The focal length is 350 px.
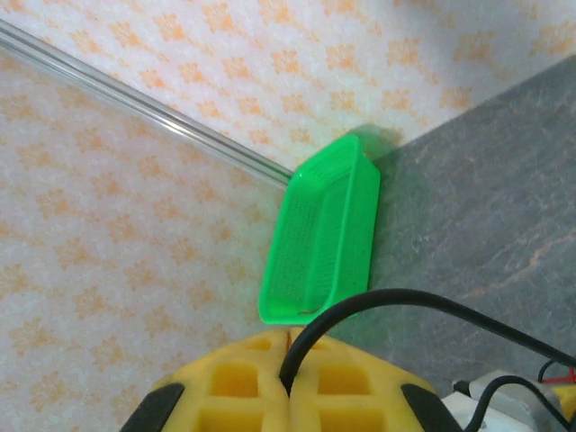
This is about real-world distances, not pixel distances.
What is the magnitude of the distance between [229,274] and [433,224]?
43.0 cm

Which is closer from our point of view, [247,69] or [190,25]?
[190,25]

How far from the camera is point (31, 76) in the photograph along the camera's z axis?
657mm

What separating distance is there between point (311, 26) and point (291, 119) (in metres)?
0.214

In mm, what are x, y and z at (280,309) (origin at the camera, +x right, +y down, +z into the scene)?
(-23, 199, 729)

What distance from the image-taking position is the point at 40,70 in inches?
26.24

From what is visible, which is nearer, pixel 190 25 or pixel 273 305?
pixel 190 25

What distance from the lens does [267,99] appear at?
0.673 meters

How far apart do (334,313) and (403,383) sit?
0.064 ft

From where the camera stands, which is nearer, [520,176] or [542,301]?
[542,301]

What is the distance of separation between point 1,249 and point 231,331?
0.427 metres

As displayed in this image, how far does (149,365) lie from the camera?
63.4 centimetres

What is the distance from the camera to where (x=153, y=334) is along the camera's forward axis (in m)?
0.651

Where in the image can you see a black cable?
(425, 298)

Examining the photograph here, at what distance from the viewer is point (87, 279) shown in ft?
2.032

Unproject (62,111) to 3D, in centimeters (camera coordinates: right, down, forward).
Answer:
(-44.0, -19.6, 66.9)

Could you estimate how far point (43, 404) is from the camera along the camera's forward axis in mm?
545

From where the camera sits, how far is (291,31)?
0.530 meters
